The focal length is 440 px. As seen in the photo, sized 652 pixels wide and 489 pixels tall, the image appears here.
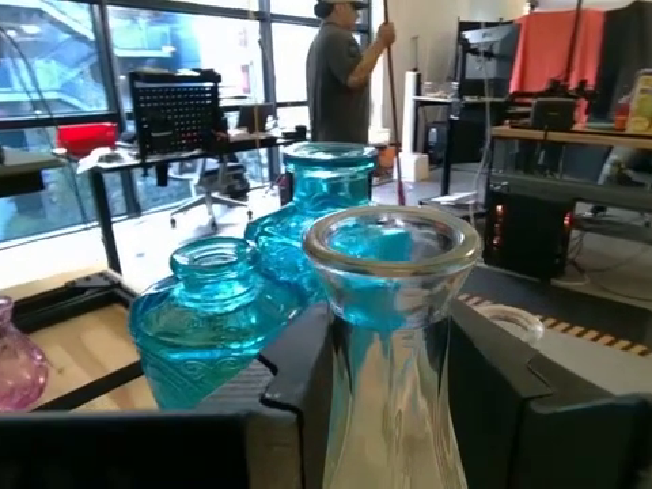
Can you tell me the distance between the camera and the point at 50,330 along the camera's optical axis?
1.929 feet

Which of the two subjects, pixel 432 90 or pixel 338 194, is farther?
pixel 432 90

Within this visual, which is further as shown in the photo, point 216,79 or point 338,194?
point 216,79

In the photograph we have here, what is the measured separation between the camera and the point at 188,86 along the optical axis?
2.201 metres

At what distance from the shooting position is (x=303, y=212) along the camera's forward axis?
20.0cm

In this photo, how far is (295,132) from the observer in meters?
2.894

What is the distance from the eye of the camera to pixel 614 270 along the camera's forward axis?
2.647m

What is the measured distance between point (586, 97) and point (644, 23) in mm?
1440

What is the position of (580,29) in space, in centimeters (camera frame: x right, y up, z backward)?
(194.7, 164.6, -325.4)

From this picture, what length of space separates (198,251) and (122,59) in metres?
3.931

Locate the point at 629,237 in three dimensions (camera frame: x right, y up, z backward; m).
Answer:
(1.805, 0.044, -2.523)

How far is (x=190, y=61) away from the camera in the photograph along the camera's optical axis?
12.655 feet

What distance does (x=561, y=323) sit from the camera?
211.6 cm

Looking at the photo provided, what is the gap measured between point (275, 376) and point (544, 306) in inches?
99.64

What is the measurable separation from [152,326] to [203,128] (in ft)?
7.702

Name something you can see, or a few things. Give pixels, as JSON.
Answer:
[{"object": "clear glass vase", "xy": [390, 287]}]

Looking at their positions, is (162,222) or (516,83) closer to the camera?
(516,83)

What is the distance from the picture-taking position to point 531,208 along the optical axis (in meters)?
2.571
